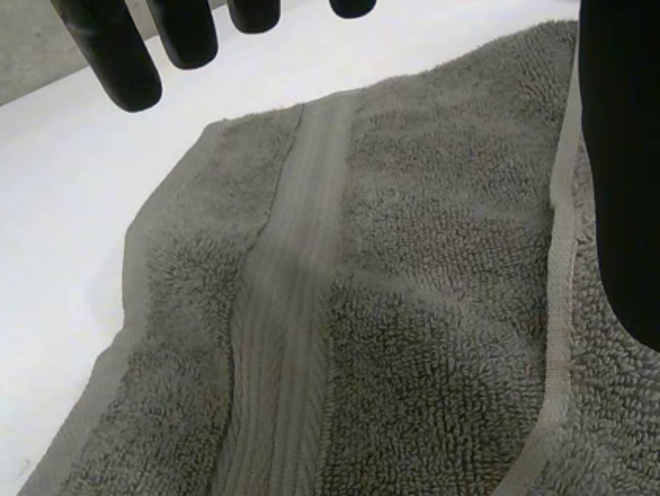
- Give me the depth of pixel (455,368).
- approx. 17.6 centimetres
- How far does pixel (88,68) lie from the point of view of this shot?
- approx. 67.4 centimetres
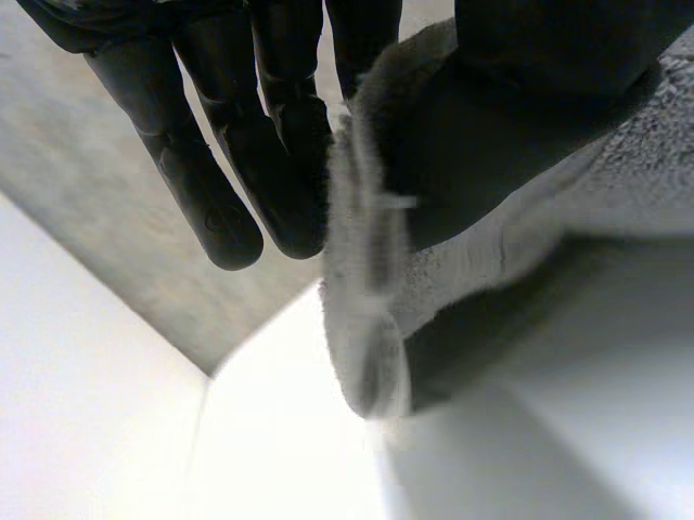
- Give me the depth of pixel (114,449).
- approx. 40.4 centimetres
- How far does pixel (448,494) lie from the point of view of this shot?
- approx. 21.6 centimetres
